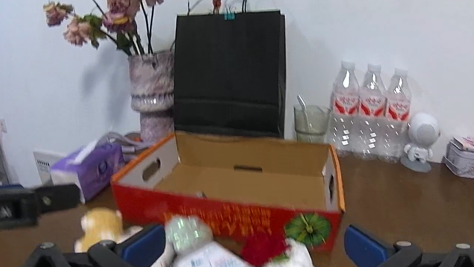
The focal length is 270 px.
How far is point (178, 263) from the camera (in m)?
0.272
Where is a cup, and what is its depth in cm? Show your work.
Pixel: (310, 130)
Opposite edges: (294, 122), (327, 125)
Apparent size = √((327 - 294)² + (125 - 122)²) = 33 px
Actual size ≈ 7.7 cm
Depth = focal length · actual size / apparent size = 270 · 7.7 / 33 = 63.0 cm
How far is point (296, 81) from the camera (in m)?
0.643
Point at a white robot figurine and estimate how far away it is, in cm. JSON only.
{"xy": [423, 127], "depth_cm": 53.4}
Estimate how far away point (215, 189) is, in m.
0.492
